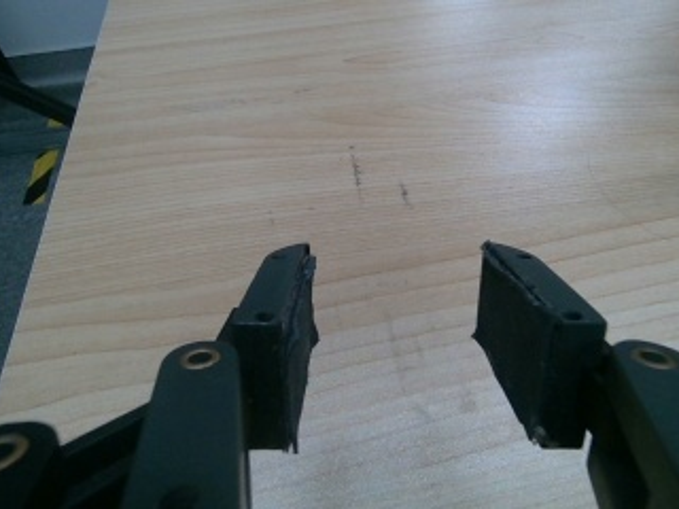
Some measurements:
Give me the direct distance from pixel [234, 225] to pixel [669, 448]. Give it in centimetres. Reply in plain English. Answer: Pixel [234, 225] and pixel [669, 448] sit about 18.6cm from each other.
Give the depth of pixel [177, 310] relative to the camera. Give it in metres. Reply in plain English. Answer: The camera sees pixel [177, 310] at a depth of 0.189m.
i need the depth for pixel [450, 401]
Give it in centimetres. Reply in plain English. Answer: The z-distance from the camera to pixel [450, 401] is 16.1cm.
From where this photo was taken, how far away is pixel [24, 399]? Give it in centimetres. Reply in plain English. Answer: Pixel [24, 399] appears at a camera distance of 17.0cm.
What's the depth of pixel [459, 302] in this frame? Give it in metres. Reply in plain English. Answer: The depth of pixel [459, 302] is 0.184m.
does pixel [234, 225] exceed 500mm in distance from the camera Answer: No
